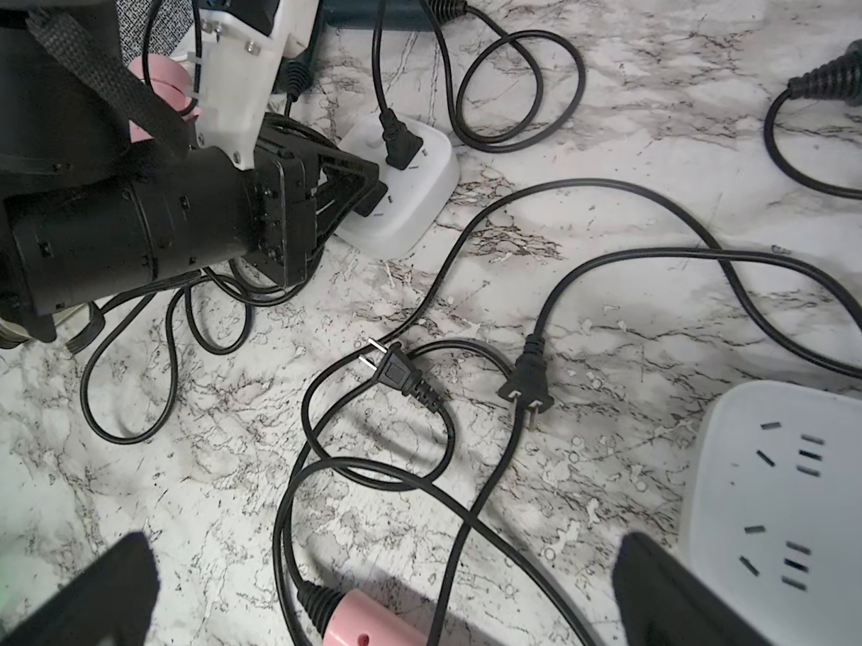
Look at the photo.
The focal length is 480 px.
### Turned upside down, would this picture show the white power strip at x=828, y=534 on the gripper's left?
yes

### If the black plug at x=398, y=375 were stacked directly on top of the white power strip, which way would the black plug have to shift sideways in the image: left or right?
right

### Suppose the black plug and the white power strip were shifted, keeping their distances from the camera, so it looked straight through both. Which would be in front, the black plug or the white power strip?
the white power strip

